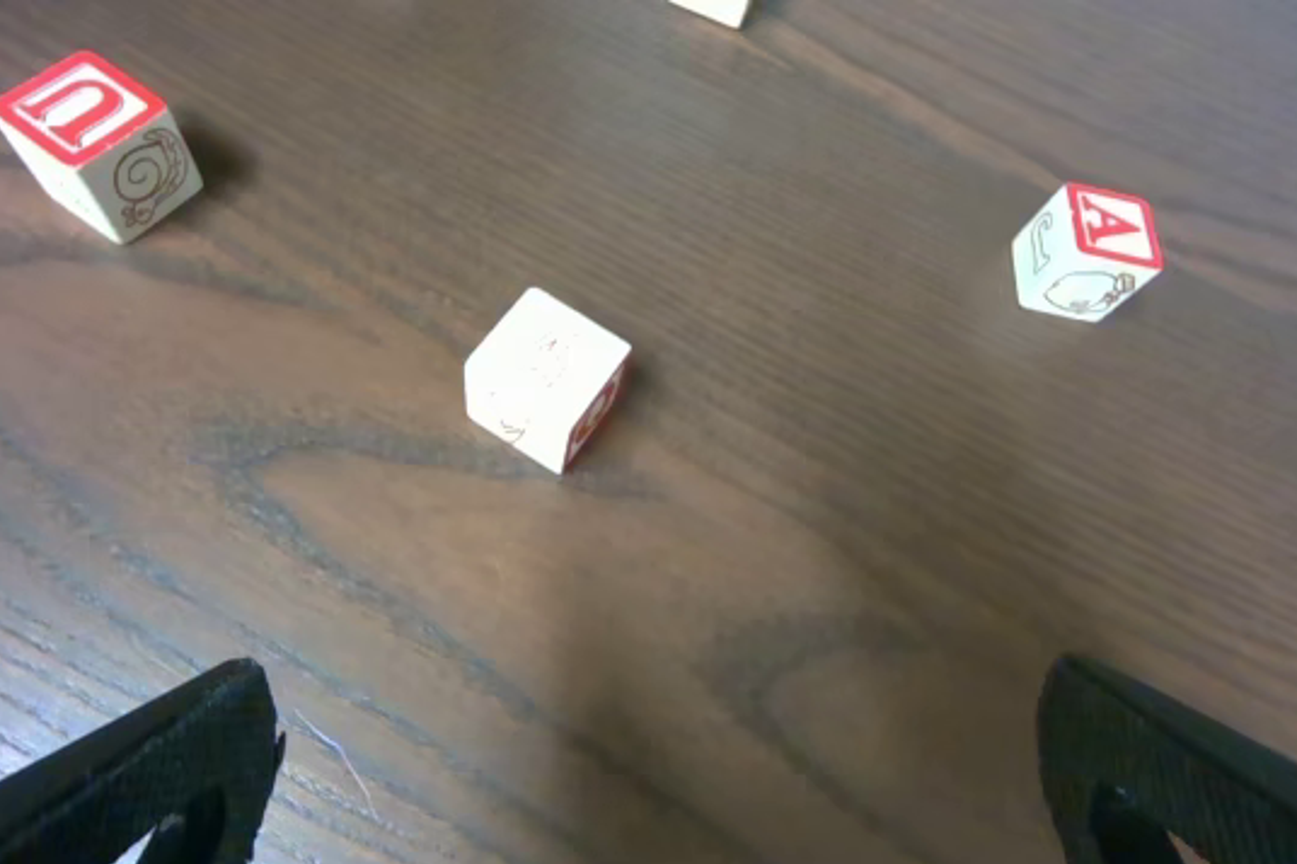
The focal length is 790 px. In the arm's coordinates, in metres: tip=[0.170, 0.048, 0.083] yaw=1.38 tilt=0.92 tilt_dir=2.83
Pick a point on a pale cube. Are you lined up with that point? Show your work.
Pale cube: pixel (1082, 250)
Where the gripper would land, going straight down: (574, 774)
Error right in the picture ≈ 0.146 m
Error up in the picture ≈ 0.148 m
Picture right, in the arm's axes = (cos(yaw), sin(yaw)) = (cos(1.38), sin(1.38)) = (0.190, 0.982)
Picture up, in the arm's axes = (-sin(yaw), cos(yaw)) = (-0.982, 0.190)
Move = error right × picture right + error up × picture up = 0.146 × (0.190, 0.982) + 0.148 × (-0.982, 0.190) = (-0.118, 0.171) m
New position = tip + move = (0.170, 0.048) + (-0.118, 0.171) = (0.052, 0.219) m
Length of the move = √((-0.118)² + 0.171²) = 0.208 m
Lined up (within 0.02 m)? 0.208 ≥ 0.02, so no
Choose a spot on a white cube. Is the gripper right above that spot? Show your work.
White cube: pixel (88, 129)
Where the gripper would land, going straight down: (574, 774)
Error right in the picture ≈ -0.132 m
Error up in the picture ≈ 0.141 m
Picture right, in the arm's axes = (cos(yaw), sin(yaw)) = (cos(1.38), sin(1.38)) = (0.190, 0.982)
Picture up, in the arm's axes = (-sin(yaw), cos(yaw)) = (-0.982, 0.190)
Move = error right × picture right + error up × picture up = -0.132 × (0.190, 0.982) + 0.141 × (-0.982, 0.190) = (-0.164, -0.103) m
New position = tip + move = (0.170, 0.048) + (-0.164, -0.103) = (0.006, -0.055) m
Length of the move = √((-0.164)² + (-0.103)²) = 0.194 m
Lined up (within 0.02 m)? 0.194 ≥ 0.02, so no
